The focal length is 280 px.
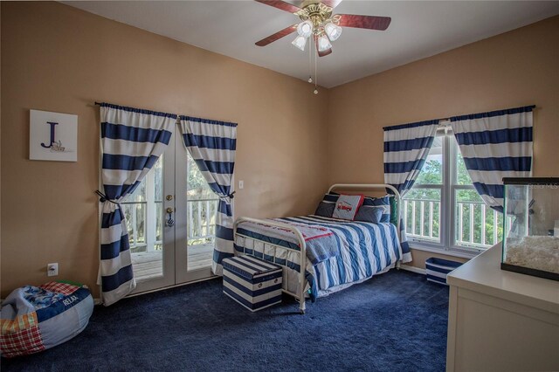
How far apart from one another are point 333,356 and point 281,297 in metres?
0.95

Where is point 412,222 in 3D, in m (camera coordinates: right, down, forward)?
(1.91, 0.52, 4.06)

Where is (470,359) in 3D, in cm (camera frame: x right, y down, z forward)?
(68, 62, 102)

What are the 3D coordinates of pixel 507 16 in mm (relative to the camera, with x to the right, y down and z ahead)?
(2209, -1650, 2754)

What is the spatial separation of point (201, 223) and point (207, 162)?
30.2 inches

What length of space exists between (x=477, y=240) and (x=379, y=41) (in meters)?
2.66

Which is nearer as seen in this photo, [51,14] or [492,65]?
[51,14]

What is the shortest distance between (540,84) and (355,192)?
8.00 feet

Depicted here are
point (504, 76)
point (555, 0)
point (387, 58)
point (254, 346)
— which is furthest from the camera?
point (387, 58)

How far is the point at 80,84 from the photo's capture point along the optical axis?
270cm

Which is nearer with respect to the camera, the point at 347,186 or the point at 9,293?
the point at 9,293

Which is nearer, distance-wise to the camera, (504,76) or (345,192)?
(504,76)

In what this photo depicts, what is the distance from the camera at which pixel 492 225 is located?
11.0 feet

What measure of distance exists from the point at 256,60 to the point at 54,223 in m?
2.94

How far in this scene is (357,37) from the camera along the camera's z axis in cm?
318

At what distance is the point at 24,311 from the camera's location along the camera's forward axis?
202 cm

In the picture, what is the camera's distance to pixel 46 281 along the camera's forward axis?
100 inches

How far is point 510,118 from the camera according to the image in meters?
2.98

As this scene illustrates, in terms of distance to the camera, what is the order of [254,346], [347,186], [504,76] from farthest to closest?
[347,186], [504,76], [254,346]

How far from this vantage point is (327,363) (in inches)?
76.2

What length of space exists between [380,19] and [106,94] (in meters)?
2.60

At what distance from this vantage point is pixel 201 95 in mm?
3461

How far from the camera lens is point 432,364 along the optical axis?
6.29 feet
